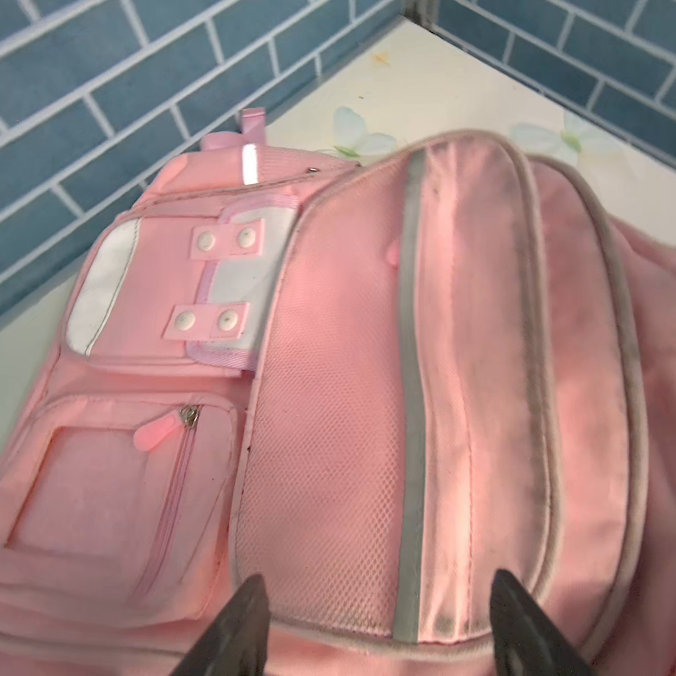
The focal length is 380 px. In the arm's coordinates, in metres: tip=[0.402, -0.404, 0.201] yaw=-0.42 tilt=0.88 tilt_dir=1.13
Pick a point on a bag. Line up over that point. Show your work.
Bag: pixel (388, 378)
Spot straight below the gripper: (366, 570)
Error right in the image ≈ 0.011 m
Error up in the image ≈ 0.086 m
Image right, in the arm's axes = (cos(yaw), sin(yaw)) = (cos(-0.42), sin(-0.42)) = (0.913, -0.408)
Image up, in the arm's axes = (-sin(yaw), cos(yaw)) = (0.408, 0.913)
Move = error right × image right + error up × image up = 0.011 × (0.913, -0.408) + 0.086 × (0.408, 0.913) = (0.045, 0.074) m
Target = tip + move = (0.402, -0.404) + (0.045, 0.074) = (0.447, -0.330) m
Length of the move = √(0.045² + 0.074²) = 0.087 m
Lined up before the move (within 0.02 m)? 0.087 ≥ 0.02, so no
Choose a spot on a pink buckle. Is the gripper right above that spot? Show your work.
Pink buckle: pixel (197, 322)
Spot straight below the gripper: (366, 570)
Error right in the image ≈ -0.123 m
Error up in the image ≈ 0.149 m
Image right, in the arm's axes = (cos(yaw), sin(yaw)) = (cos(-0.42), sin(-0.42)) = (0.913, -0.408)
Image up, in the arm's axes = (-sin(yaw), cos(yaw)) = (0.408, 0.913)
Move = error right × image right + error up × image up = -0.123 × (0.913, -0.408) + 0.149 × (0.408, 0.913) = (-0.052, 0.186) m
Target = tip + move = (0.402, -0.404) + (-0.052, 0.186) = (0.350, -0.218) m
Length of the move = √((-0.052)² + 0.186²) = 0.193 m
Lined up (within 0.02 m)? 0.193 ≥ 0.02, so no
